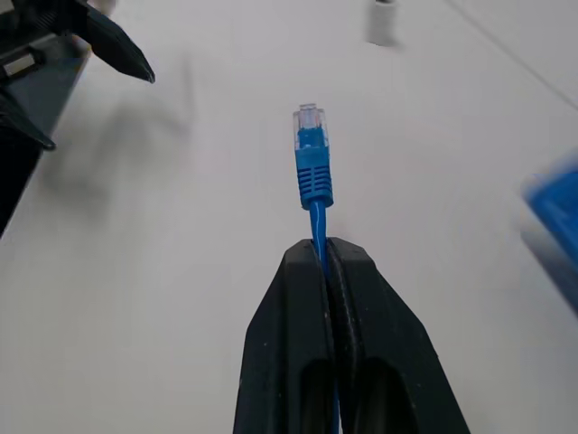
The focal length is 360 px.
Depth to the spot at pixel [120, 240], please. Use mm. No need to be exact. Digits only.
210
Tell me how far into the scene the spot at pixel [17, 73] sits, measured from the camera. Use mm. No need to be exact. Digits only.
203
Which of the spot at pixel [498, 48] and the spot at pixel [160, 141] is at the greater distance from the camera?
spot at pixel [498, 48]
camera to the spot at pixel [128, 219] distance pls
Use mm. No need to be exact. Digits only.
219
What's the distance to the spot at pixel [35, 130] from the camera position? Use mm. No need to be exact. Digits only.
191
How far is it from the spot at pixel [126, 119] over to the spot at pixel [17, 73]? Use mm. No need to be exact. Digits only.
80
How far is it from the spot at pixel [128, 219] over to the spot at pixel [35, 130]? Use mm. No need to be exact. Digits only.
68
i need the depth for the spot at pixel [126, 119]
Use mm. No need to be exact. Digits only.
276
